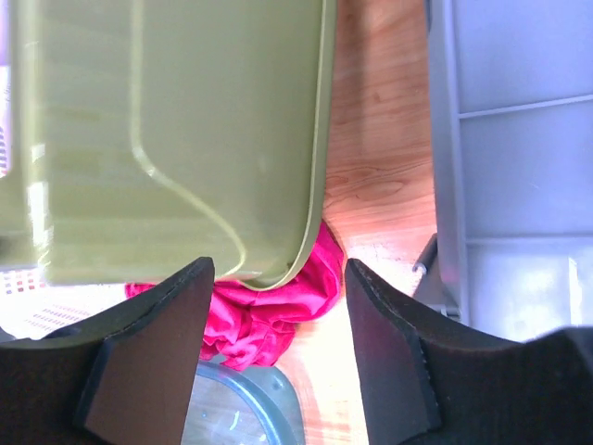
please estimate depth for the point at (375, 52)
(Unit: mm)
around 315 mm
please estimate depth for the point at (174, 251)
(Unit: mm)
around 200 mm
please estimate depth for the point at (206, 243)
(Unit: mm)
around 210 mm
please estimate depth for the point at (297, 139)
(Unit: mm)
around 239 mm
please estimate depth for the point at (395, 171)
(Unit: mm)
around 318 mm
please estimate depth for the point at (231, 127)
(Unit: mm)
around 206 mm
